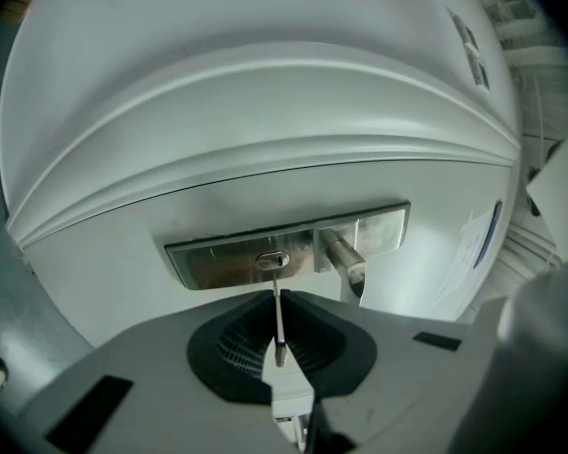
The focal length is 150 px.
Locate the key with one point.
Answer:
(276, 315)

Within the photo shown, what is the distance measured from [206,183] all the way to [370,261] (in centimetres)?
24.1

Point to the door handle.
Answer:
(346,259)

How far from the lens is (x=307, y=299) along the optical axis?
3.48 inches

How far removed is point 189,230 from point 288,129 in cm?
14.5

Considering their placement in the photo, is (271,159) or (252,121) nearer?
(252,121)

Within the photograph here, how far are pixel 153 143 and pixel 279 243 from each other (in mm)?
162

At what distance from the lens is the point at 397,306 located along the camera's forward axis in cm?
29.8

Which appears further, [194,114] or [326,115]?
[326,115]

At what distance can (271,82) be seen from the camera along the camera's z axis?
3.70 inches

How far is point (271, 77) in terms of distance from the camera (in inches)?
3.59

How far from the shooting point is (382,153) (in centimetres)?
15.2

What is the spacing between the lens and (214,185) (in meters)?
0.136

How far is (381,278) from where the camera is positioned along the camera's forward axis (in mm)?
238

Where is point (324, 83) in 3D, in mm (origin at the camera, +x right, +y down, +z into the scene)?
(38, -124, 99)

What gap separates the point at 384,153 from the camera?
0.499ft

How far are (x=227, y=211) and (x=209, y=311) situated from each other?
0.333 feet

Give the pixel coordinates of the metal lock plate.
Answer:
(215, 263)

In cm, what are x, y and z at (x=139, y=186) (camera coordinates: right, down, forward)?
(-15.3, -4.1, 11.7)

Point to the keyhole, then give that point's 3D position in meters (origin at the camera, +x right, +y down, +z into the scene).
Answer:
(272, 261), at (-0.012, 0.038, 0.164)

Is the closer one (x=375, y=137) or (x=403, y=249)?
(x=375, y=137)
